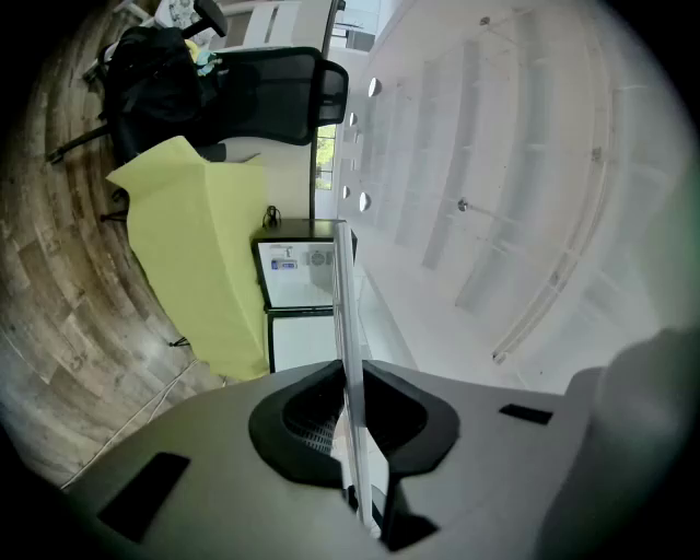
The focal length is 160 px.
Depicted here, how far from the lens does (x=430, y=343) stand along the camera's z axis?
202.2cm

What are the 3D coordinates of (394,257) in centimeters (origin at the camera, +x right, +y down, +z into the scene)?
(102.5, -50.7, 387.7)

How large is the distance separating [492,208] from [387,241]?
2522mm

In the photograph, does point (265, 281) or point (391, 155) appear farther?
point (391, 155)

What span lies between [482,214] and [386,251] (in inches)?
88.84

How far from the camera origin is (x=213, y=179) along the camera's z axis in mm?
348

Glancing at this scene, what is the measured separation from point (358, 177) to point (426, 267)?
2.633m

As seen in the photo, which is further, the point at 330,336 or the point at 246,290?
the point at 330,336

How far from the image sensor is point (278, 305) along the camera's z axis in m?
0.867

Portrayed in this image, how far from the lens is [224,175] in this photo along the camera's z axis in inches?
15.72

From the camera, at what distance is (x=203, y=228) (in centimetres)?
37.9

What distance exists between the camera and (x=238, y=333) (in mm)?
631

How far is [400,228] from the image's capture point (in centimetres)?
383.3

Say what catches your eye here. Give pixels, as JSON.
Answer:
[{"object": "shelf", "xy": [343, 327]}]

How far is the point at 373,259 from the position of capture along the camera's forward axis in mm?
3767

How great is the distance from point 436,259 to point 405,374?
382.7 centimetres

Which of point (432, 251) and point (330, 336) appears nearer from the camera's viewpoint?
point (330, 336)

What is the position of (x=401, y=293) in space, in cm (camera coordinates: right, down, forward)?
(91.5, 27.4, 292.3)
